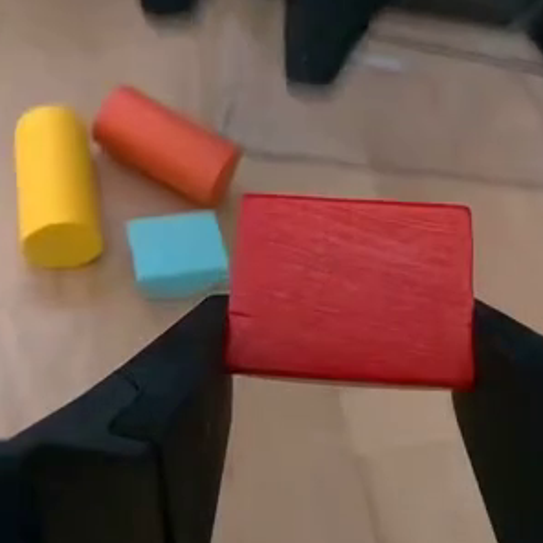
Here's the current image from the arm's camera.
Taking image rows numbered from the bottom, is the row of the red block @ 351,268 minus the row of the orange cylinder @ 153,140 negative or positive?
negative
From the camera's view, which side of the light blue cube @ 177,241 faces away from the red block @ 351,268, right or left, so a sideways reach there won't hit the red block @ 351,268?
left
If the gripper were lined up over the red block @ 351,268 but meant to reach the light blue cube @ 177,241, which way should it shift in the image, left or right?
left
